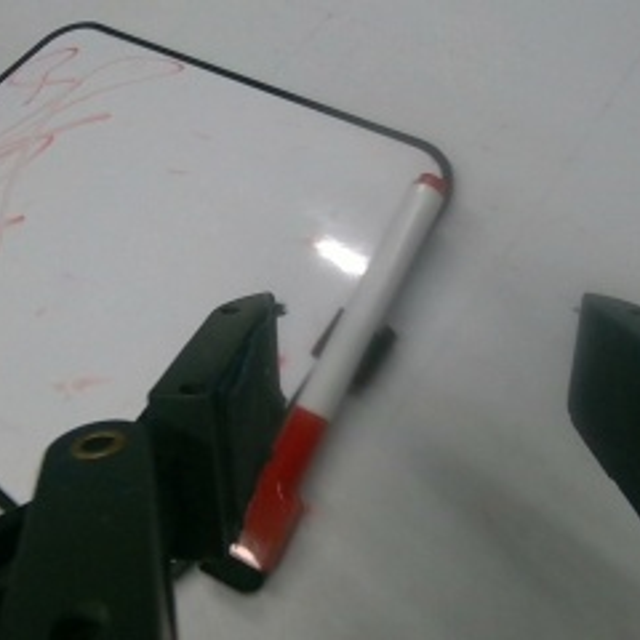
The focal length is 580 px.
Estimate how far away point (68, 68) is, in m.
0.244
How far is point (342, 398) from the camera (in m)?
0.160
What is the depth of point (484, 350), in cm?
16.0
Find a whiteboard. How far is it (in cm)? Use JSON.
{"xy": [140, 190], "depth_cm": 20.3}
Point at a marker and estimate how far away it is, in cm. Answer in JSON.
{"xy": [276, 502], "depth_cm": 14.4}
